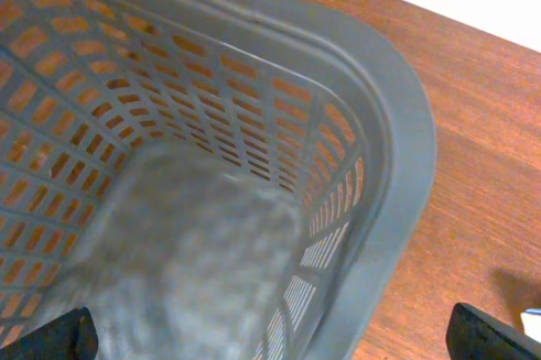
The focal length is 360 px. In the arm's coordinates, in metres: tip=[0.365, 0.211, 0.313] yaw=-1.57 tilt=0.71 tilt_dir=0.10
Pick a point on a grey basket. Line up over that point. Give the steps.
Grey basket: pixel (395, 131)
Going straight down, the gripper lands at: (297, 298)
Error right in the picture ≈ 0.046 m
Error up in the picture ≈ 0.072 m
Picture right, in the arm's axes = (cos(yaw), sin(yaw)) = (cos(-1.57), sin(-1.57)) = (0.001, -1.000)
Picture up, in the arm's axes = (-sin(yaw), cos(yaw)) = (1.000, 0.001)
Move = error right * picture right + error up * picture up = 0.046 * (0.001, -1.000) + 0.072 * (1.000, 0.001) = (0.072, -0.046) m
New position = tip + move = (0.365, 0.211) + (0.072, -0.046) = (0.437, 0.165) m
Length of the move = sqrt(0.072^2 + (-0.046)^2) = 0.085 m
Lined up already (within 0.02 m)? 0.085 >= 0.02, so no
